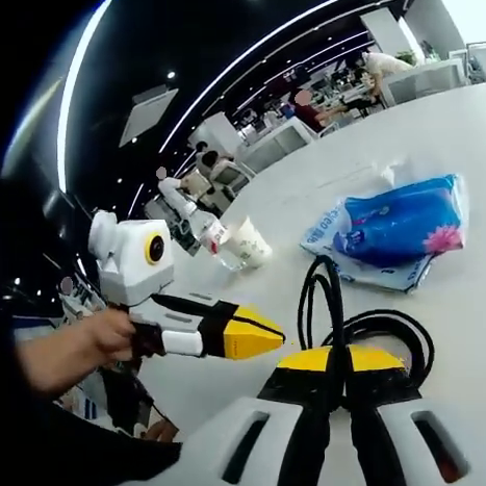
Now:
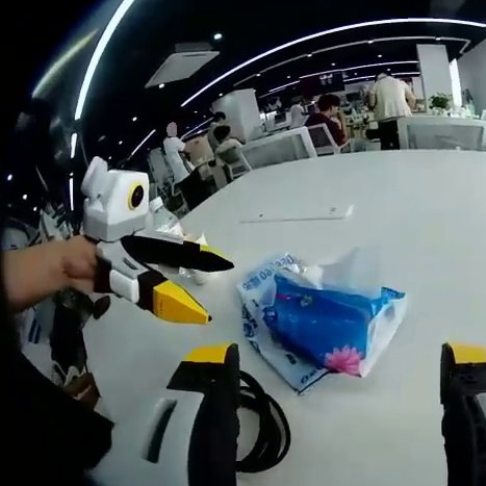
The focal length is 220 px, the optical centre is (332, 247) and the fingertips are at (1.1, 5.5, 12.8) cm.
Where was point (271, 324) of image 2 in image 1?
[357, 246]
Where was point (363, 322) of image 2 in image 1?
[446, 198]
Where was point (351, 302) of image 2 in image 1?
[427, 187]
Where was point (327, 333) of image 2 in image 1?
[417, 223]
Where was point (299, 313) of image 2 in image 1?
[383, 221]
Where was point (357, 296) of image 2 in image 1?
[430, 180]
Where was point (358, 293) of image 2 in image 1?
[430, 179]
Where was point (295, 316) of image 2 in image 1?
[380, 225]
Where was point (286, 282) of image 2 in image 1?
[362, 200]
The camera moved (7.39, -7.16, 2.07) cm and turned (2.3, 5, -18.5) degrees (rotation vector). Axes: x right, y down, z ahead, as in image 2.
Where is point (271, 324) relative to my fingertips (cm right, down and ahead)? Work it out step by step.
Same point in image 1: (357, 246)
Lens distortion: too large to triangulate
Depth: about 22.0 cm
Right of the camera: about -6.6 cm
Down from the camera: about 8.3 cm
From the fingertips = (right, down, depth) - fingertips = (-6.6, 8.3, 22.0) - (1.1, 5.5, 12.8) = (-7.7, 2.8, 9.2) cm
If I closed now, would that point be between the fingertips? no
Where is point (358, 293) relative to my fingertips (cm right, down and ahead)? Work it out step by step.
Same point in image 1: (430, 179)
Lens distortion: too large to triangulate
Depth: about 18.4 cm
Right of the camera: about 2.2 cm
Down from the camera: about 4.0 cm
From the fingertips = (right, down, depth) - fingertips = (2.2, 4.0, 18.4) - (1.1, 5.5, 12.8) = (1.1, -1.5, 5.6) cm
If I closed now, would that point be between the fingertips? no
